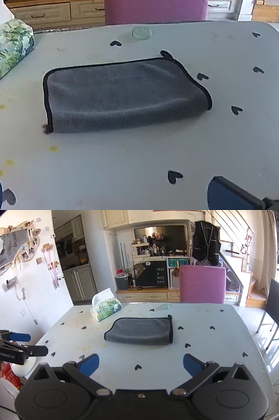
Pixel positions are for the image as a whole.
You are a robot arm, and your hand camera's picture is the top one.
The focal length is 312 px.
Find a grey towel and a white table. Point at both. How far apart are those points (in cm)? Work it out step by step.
Grey towel: pixel (122, 94), depth: about 58.6 cm
White table: pixel (147, 170), depth: about 47.0 cm
Difference across the image: about 12.4 cm
Depth difference = 58.6 - 47.0 = 11.6 cm
Distance = sqrt(difference across the image^2 + depth difference^2) = sqrt(12.4^2 + 11.6^2) = 17.0 cm
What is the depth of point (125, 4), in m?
1.976
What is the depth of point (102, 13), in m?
2.292
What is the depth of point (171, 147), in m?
0.506
